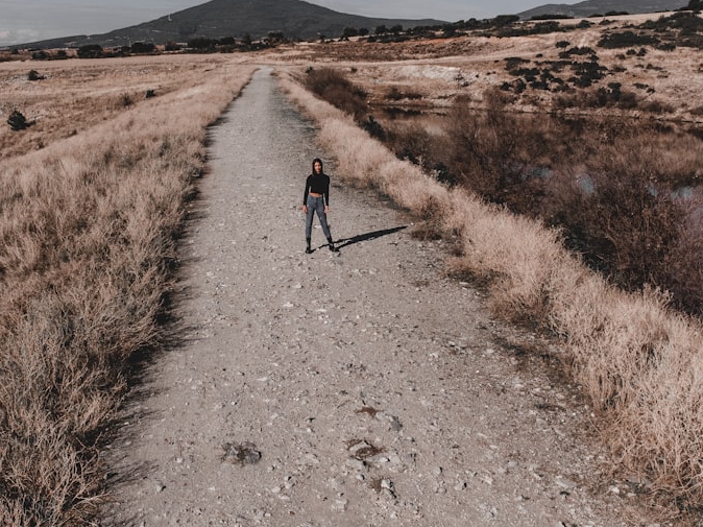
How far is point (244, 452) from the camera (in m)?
4.402
